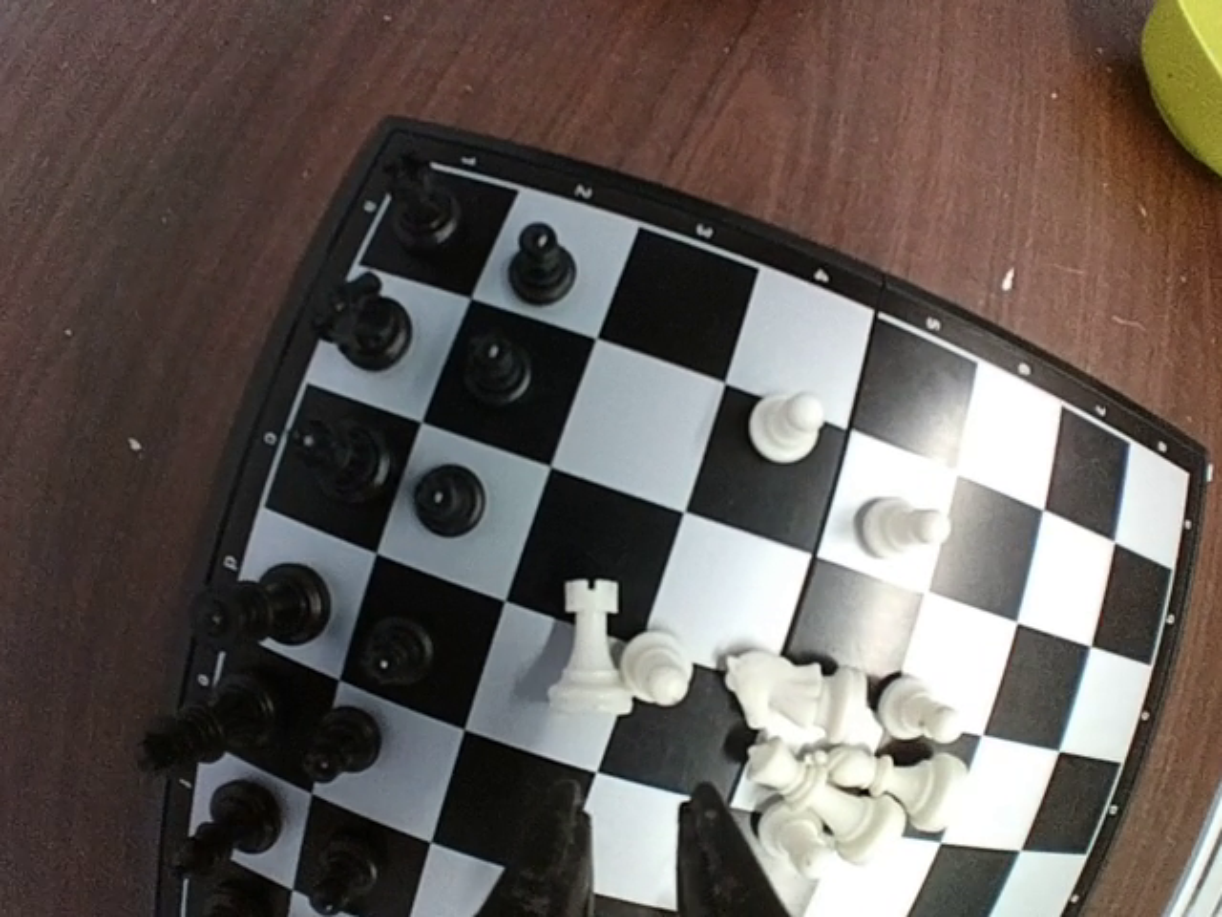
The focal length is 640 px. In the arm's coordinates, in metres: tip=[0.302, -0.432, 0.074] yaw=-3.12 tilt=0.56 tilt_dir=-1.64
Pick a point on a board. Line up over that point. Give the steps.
Board: at (1041, 619)
Where the gripper would land: (624, 738)
Offset right in the image ≈ 0.113 m
Offset up in the image ≈ 0.022 m
Image right, in the arm's axes = (cos(yaw), sin(yaw)) = (cos(-3.12), sin(-3.12)) = (-1.000, -0.022)
Image up, in the arm's axes = (-sin(yaw), cos(yaw)) = (0.022, -1.000)
Move = offset right × image right + offset up × image up = 0.113 × (-1.000, -0.022) + 0.022 × (0.022, -1.000) = (-0.113, -0.024) m
Goal = tip + move = (0.302, -0.432) + (-0.113, -0.024) = (0.189, -0.456) m
Length of the move = √((-0.113)² + (-0.024)²) = 0.116 m
Lined up to begin with (within 0.02 m)? 0.116 ≥ 0.02, so no
